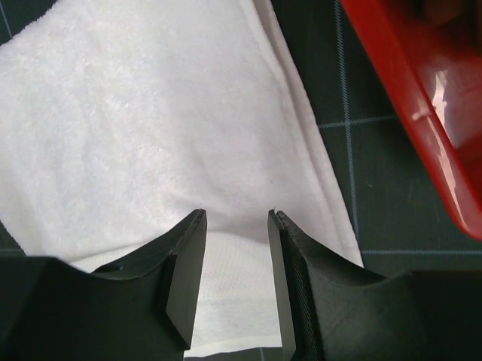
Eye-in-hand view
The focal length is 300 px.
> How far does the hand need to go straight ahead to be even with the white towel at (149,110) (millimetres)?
131mm
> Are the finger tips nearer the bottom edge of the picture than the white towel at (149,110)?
yes
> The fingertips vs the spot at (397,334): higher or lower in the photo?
higher
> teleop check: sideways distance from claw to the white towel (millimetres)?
left by 79mm
